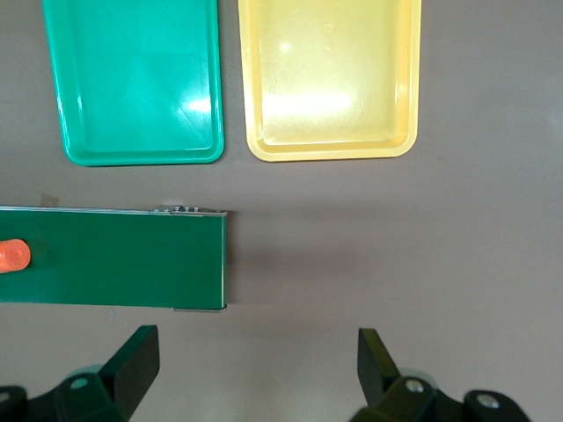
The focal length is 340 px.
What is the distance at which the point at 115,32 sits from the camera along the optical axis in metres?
0.521

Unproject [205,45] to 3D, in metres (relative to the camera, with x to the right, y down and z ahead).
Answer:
(-0.121, -0.259, 0.524)

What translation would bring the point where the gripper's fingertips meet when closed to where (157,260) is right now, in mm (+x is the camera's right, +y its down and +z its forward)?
(-183, 14, 355)

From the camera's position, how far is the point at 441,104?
0.542 m

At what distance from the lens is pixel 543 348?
624 mm

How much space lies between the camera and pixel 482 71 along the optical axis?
20.98 inches

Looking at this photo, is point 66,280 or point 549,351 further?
point 549,351

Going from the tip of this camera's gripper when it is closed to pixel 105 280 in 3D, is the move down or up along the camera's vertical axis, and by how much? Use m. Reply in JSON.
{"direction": "down", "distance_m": 0.046}

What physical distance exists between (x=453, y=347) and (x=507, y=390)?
0.470 ft

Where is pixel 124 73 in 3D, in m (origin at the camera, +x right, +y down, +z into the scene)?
(-0.251, -0.219, 0.532)

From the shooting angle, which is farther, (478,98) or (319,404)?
(319,404)

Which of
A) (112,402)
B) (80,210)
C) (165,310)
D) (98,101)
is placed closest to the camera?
(112,402)

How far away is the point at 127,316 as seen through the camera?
0.608m

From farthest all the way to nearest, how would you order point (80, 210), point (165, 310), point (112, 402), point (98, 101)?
point (165, 310) > point (98, 101) > point (80, 210) > point (112, 402)

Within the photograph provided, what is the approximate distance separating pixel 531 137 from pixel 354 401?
1.843 feet

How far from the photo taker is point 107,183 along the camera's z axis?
1.848 feet

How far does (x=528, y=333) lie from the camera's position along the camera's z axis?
619 millimetres

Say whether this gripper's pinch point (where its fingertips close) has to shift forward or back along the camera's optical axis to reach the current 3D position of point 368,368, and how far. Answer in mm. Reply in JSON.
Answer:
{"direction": "back", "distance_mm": 35}

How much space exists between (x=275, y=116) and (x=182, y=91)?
0.152 meters

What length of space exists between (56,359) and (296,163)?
1.860ft

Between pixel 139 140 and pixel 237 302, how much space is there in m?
0.321

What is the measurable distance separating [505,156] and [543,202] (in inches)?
4.21

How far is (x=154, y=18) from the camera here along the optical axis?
51.7cm

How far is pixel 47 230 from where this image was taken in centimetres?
50.8

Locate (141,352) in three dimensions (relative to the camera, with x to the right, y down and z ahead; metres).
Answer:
(-0.056, 0.055, 0.132)

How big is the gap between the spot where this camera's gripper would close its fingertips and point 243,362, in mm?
515

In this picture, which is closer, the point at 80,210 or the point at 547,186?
the point at 80,210
